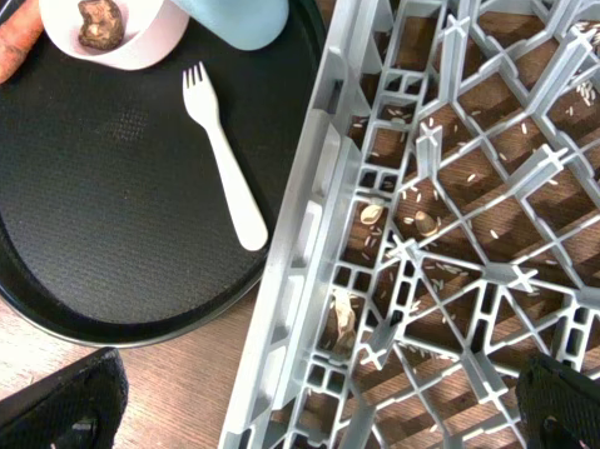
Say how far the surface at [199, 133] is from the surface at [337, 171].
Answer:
Close to 14.3 centimeters.
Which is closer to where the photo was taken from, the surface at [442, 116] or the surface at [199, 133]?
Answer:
That would be the surface at [442, 116].
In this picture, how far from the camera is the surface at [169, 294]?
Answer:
That's 31.7 centimeters.
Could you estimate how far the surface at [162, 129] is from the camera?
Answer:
Its depth is about 33.6 centimeters.
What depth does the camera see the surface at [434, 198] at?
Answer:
Roughly 26.6 centimeters.
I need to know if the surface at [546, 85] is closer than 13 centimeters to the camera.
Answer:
no
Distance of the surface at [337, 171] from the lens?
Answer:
Roughly 23.2 centimeters.
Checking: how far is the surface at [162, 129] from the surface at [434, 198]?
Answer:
About 22.2 centimeters, straight-line.
